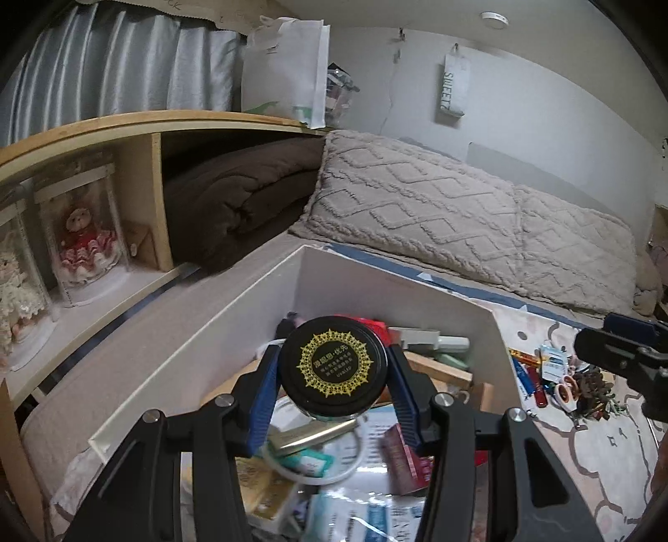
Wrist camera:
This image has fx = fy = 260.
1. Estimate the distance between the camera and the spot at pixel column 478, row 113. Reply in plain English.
Depth: 82.8 cm.
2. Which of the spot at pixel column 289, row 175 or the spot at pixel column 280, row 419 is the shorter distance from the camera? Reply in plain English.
The spot at pixel column 280, row 419 is in front.
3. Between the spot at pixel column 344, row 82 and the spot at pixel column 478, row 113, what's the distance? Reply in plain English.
My estimate is 64.3 cm.
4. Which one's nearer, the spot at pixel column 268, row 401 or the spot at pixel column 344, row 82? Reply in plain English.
The spot at pixel column 268, row 401, by the look of it.
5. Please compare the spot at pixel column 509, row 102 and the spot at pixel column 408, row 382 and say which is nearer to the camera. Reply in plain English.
The spot at pixel column 408, row 382.
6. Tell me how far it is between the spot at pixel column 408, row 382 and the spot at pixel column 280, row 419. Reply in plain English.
Roughly 12.8 cm in a straight line.
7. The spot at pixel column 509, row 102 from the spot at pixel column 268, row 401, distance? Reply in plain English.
roughly 138.4 cm
